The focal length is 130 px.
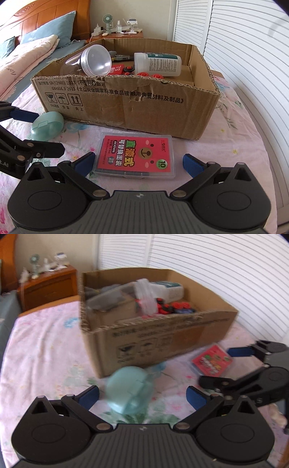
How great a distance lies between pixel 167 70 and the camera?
0.226 meters

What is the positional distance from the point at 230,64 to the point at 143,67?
0.404 m

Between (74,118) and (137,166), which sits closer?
(137,166)

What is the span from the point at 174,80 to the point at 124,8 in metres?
1.311

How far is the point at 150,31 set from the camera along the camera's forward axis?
1.177m

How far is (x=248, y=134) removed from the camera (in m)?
0.172

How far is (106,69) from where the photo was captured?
192mm

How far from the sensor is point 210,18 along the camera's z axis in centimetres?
44.2

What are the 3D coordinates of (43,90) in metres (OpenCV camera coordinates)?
(-0.141, -0.048, 0.155)

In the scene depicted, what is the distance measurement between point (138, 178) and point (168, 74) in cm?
18.4

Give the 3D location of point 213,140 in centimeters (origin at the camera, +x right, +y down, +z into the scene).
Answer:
(10.2, 2.3, 16.9)

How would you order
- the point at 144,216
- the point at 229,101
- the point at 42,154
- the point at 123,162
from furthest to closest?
the point at 229,101 → the point at 123,162 → the point at 42,154 → the point at 144,216

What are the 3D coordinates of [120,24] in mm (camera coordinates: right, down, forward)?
(-197, -1007, 1088)

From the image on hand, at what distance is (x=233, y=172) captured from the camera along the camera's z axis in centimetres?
6.7

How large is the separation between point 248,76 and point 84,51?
0.457 meters

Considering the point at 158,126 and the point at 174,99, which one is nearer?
the point at 174,99

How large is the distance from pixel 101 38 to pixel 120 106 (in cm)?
103.7

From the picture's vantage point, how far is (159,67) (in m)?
0.221

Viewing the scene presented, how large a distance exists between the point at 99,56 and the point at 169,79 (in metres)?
0.133

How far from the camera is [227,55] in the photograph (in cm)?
40.4

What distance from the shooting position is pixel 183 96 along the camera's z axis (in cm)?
12.1

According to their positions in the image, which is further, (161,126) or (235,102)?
(235,102)

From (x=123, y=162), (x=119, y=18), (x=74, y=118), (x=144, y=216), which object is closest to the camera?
(x=144, y=216)
